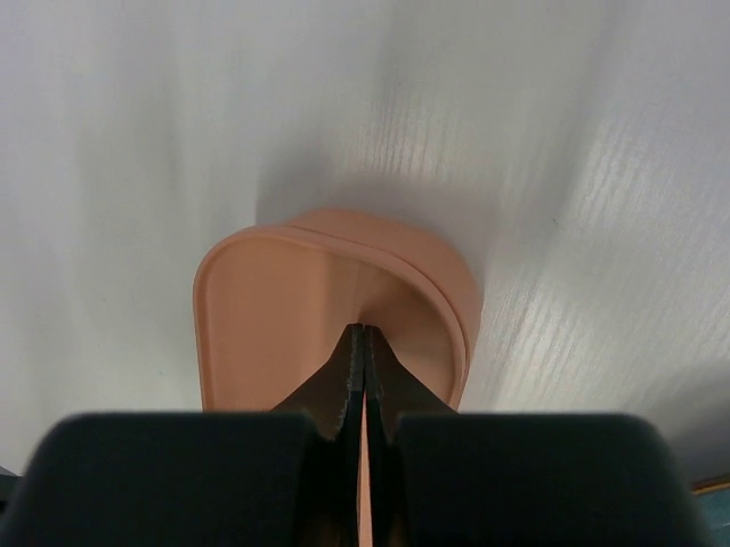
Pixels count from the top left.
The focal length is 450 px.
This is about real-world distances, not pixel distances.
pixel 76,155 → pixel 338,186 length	152 mm.
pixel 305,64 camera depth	173 mm.
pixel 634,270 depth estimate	158 mm.
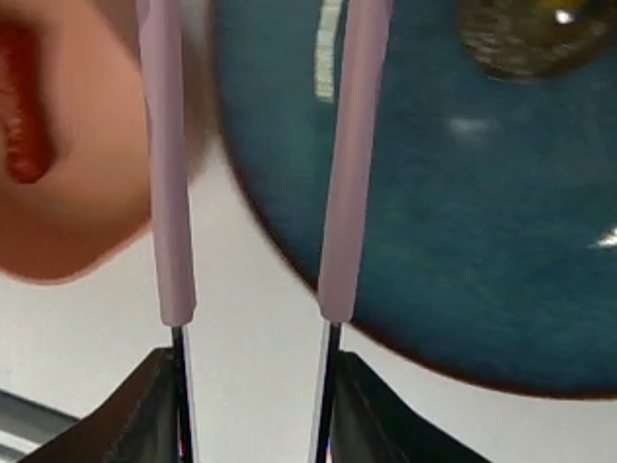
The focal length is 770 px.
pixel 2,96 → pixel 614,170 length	205 mm.
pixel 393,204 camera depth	256 mm.
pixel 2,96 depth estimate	265 mm.
